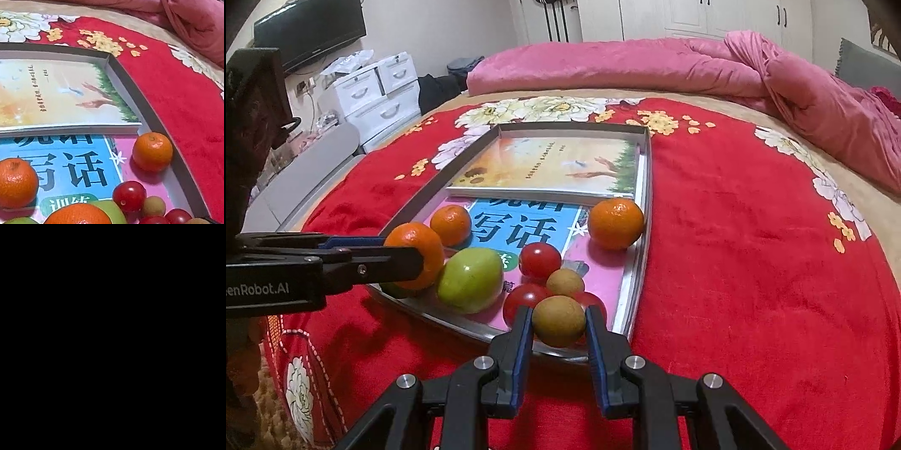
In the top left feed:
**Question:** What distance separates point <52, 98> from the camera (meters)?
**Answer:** 0.263 m

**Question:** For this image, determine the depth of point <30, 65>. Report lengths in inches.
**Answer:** 11.9 in

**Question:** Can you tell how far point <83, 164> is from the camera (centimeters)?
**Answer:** 21.7 cm

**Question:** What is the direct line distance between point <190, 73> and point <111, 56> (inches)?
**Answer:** 7.6 in

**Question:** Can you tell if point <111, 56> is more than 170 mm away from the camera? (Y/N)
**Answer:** Y

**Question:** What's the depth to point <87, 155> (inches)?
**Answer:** 8.9 in

